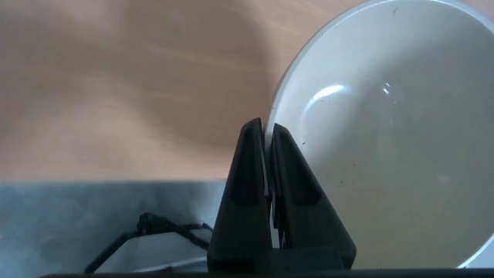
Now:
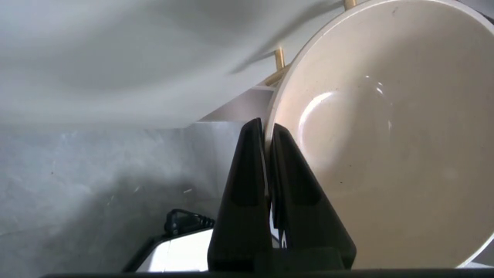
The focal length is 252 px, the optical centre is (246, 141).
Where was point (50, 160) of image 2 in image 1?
hidden
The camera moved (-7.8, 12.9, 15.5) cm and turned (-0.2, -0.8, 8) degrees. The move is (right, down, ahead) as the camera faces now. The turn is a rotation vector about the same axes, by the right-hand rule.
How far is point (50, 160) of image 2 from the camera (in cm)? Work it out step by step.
Match in image 1: hidden, so can't triangulate
Depth: about 59.4 cm
